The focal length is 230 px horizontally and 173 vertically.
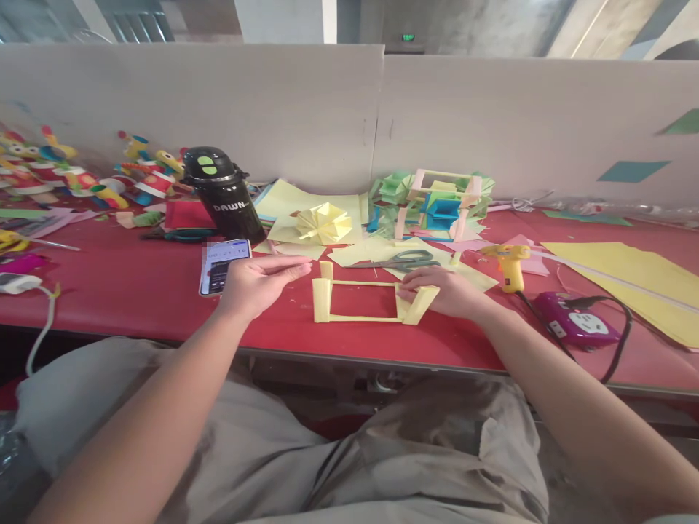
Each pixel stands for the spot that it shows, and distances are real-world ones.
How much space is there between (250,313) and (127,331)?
8.92 inches

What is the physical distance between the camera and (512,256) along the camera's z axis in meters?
0.38

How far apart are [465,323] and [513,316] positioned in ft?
0.21

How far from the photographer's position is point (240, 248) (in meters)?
0.42

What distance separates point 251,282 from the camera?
10.35 inches

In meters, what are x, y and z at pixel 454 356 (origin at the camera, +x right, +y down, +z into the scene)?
(0.139, 0.166, 0.304)

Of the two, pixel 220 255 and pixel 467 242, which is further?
pixel 467 242

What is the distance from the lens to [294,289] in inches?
15.46

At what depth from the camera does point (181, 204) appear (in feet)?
1.70

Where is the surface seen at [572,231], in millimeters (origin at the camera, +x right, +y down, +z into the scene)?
(585, -106, 597)

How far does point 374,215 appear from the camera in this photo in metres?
0.59

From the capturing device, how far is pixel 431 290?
278 millimetres

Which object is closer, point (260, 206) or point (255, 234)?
point (255, 234)

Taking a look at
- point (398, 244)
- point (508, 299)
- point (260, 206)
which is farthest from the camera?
point (260, 206)

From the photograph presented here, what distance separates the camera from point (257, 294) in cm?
26.3

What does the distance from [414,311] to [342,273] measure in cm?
16.6

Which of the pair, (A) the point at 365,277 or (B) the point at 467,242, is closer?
(A) the point at 365,277

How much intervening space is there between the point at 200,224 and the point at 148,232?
113 millimetres

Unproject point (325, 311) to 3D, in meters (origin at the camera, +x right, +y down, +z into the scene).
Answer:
(-0.034, 0.091, 0.316)

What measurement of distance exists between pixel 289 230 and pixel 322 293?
0.29 meters

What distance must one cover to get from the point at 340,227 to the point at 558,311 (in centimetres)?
40.1

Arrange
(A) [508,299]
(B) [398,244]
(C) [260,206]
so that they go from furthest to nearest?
(C) [260,206]
(B) [398,244]
(A) [508,299]

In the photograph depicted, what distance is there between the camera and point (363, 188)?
670mm
